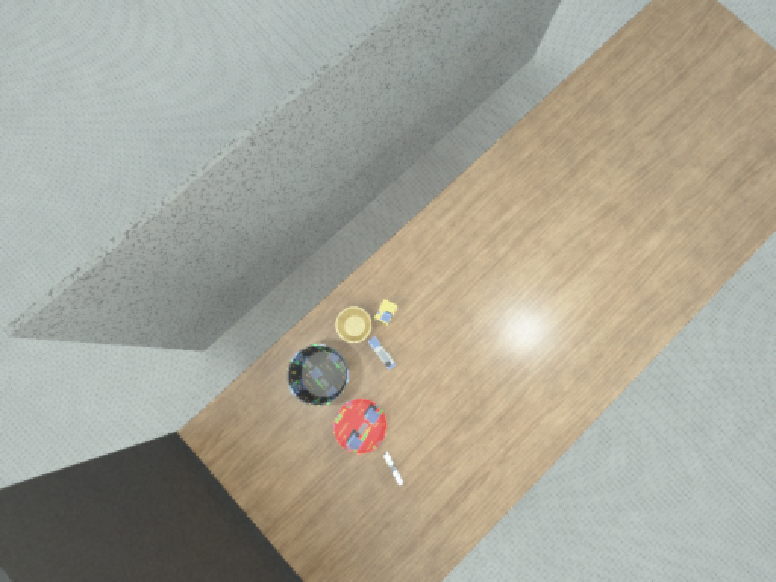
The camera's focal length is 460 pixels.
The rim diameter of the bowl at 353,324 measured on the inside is 8.2 cm.
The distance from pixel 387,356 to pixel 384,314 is 11.1 cm.
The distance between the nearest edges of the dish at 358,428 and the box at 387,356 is 8.5 cm.
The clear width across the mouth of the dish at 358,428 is 12.6 cm.
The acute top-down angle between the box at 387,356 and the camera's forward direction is 41°.
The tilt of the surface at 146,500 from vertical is 0°.
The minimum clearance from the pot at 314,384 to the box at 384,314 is 11.5 cm.
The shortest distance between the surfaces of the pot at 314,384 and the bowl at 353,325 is 3.2 cm.
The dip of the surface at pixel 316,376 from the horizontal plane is 0°.
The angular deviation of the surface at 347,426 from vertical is 89°.
